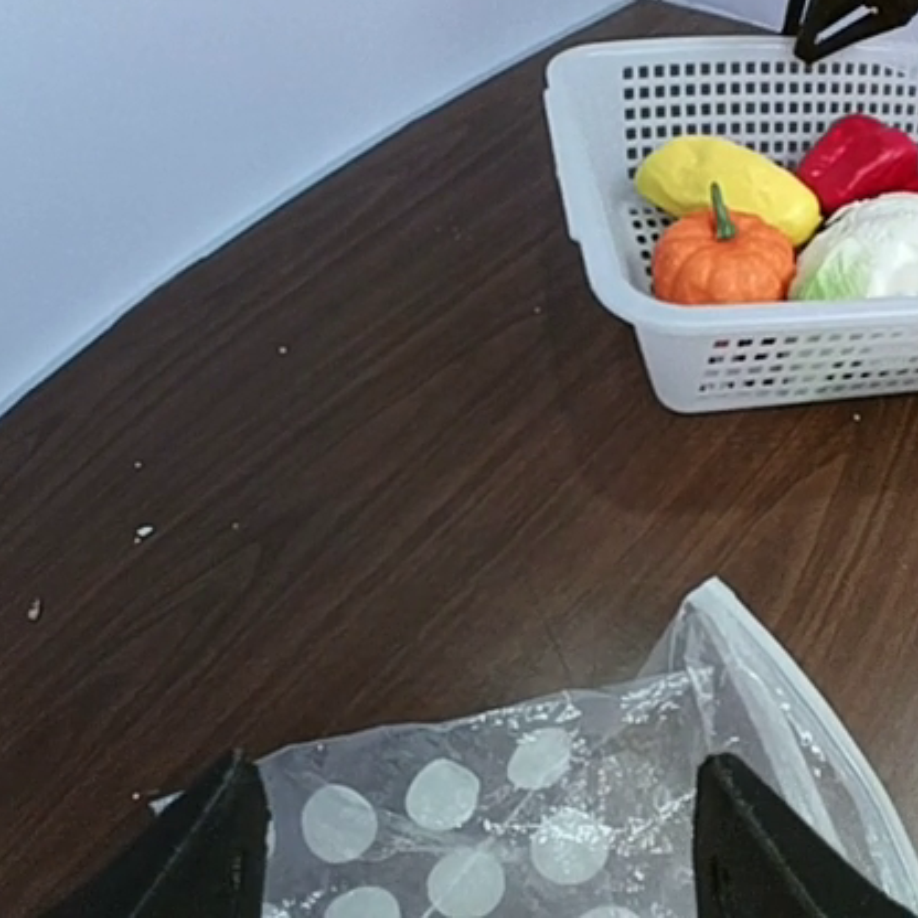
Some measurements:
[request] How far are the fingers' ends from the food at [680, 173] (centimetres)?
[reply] approx. 40.7 cm
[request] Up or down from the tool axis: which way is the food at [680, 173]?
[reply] up
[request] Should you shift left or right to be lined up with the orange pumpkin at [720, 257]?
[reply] right
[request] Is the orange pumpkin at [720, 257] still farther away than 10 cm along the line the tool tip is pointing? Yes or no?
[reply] yes
